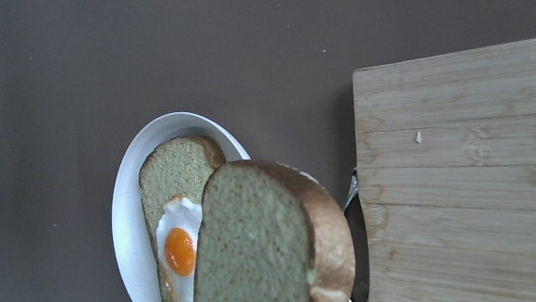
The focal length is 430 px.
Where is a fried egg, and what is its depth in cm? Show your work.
Pixel: (177, 232)
Edges: (172, 298), (181, 196)
Size in the image = √((181 − 172)² + (298 − 196)²) = 102 px
Real size ≈ 9.0 cm
Depth = focal length × real size / size in the image = 430 × 9.0 / 102 = 37.9 cm
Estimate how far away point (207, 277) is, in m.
0.17
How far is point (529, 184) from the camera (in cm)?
21.5
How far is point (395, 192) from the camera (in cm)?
25.9
